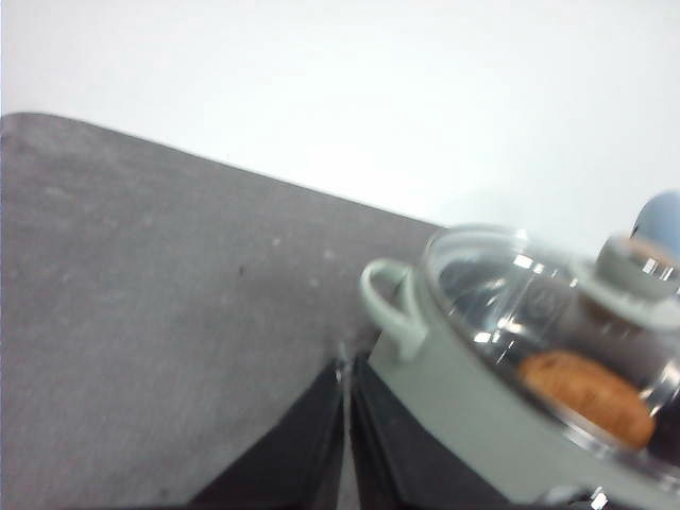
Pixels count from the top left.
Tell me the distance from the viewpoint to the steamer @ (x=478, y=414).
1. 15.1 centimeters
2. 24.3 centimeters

2

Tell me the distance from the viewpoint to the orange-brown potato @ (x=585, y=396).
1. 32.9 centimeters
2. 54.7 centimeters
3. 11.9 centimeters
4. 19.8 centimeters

1

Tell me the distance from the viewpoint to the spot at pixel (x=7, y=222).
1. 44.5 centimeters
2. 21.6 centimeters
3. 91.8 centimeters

1

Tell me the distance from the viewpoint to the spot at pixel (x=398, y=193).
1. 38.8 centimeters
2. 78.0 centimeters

2

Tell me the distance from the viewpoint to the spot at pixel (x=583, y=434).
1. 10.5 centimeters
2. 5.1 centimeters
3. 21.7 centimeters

3

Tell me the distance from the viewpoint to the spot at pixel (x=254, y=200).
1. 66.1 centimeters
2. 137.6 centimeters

1

